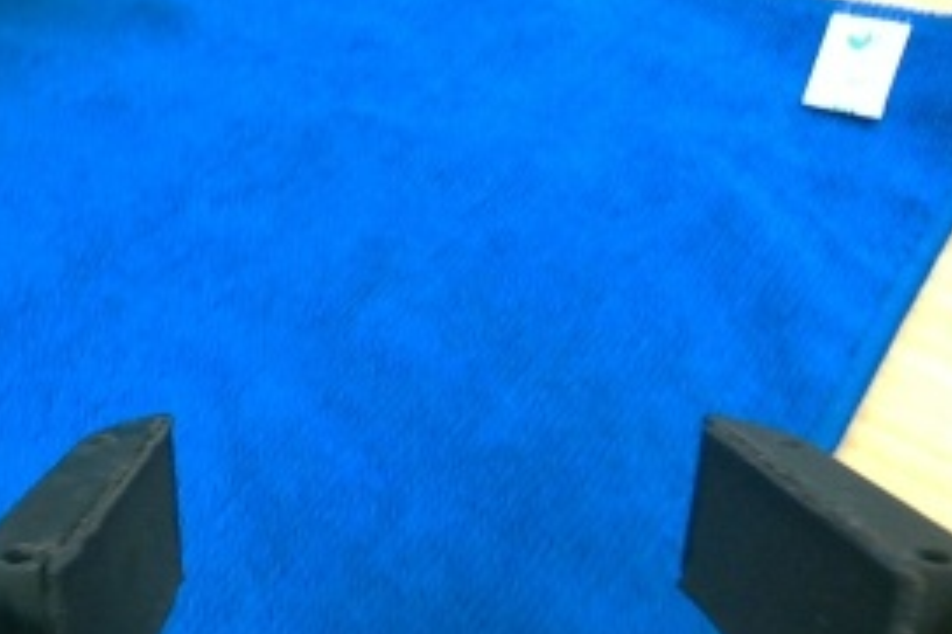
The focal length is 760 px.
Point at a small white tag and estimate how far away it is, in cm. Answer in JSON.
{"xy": [859, 61], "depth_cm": 21.6}
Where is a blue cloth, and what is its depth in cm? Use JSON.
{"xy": [383, 345], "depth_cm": 16.9}
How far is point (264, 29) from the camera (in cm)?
23.1
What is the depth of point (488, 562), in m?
0.142
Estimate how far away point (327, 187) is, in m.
0.194
